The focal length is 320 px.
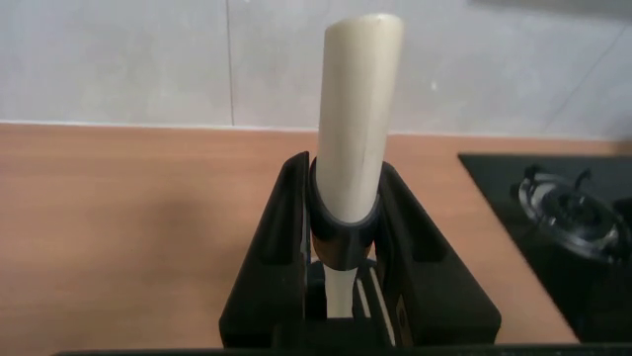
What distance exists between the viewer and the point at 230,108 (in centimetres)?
67.9

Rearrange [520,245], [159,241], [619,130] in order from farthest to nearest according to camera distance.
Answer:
[619,130] → [520,245] → [159,241]

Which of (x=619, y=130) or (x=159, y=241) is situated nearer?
(x=159, y=241)

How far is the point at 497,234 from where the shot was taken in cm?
59.9

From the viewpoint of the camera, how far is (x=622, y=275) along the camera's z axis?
1.610ft

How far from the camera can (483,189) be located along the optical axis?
68.1cm

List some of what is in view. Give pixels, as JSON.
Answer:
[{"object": "knife", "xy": [357, 109]}]

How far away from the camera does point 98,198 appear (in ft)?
1.63

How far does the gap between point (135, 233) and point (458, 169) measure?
2.132ft

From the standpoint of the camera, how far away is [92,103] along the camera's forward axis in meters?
0.62

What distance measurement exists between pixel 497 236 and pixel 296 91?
1.602 ft

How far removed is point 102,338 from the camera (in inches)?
14.42

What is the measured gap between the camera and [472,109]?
783mm

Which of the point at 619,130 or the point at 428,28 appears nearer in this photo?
the point at 428,28

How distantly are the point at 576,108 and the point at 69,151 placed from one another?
3.913 ft

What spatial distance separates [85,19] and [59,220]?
0.32 meters

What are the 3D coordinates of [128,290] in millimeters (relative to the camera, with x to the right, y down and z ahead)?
(-243, 140, 409)

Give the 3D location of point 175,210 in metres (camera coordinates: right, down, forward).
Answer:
(-0.224, 0.045, 0.507)
